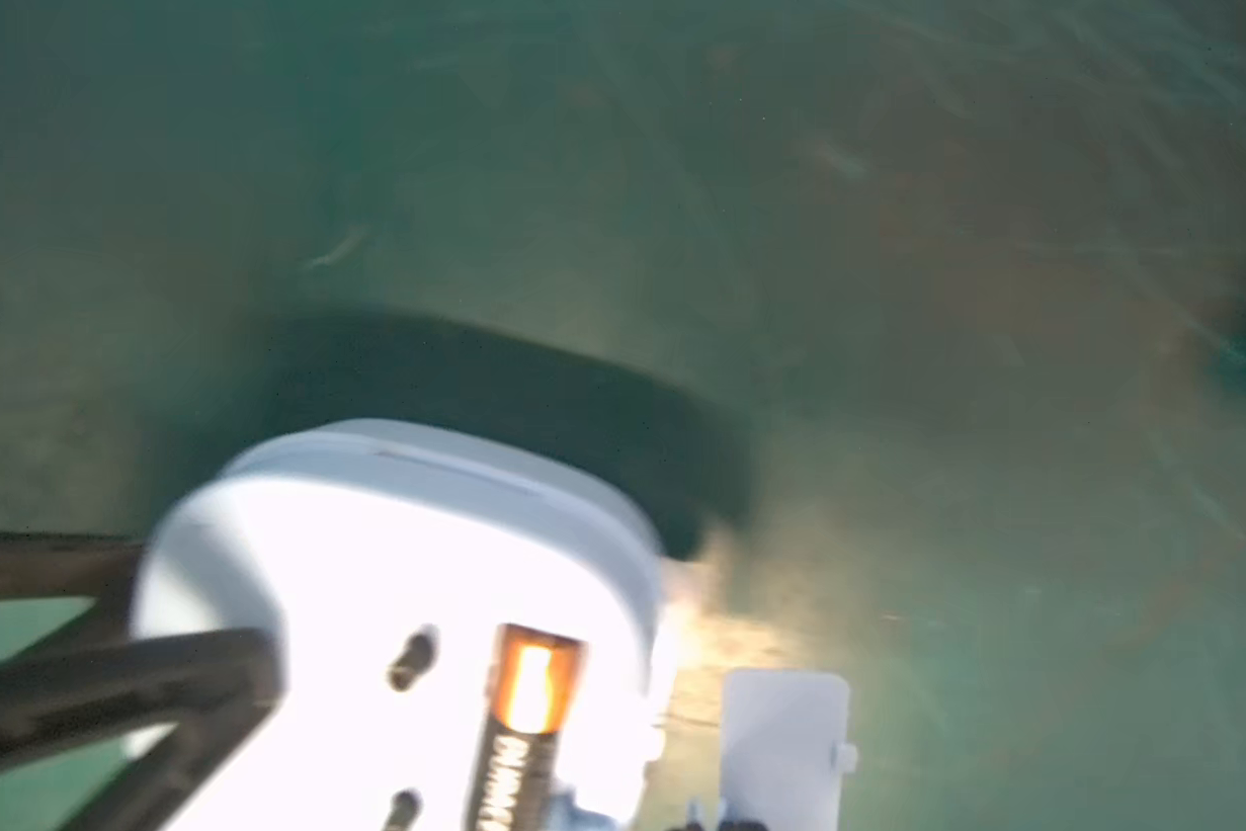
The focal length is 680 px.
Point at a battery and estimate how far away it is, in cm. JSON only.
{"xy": [515, 754], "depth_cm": 11.7}
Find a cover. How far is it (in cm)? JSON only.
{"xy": [787, 754], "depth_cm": 9.4}
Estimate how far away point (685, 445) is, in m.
0.147
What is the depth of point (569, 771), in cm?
12.1
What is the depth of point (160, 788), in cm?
9.7
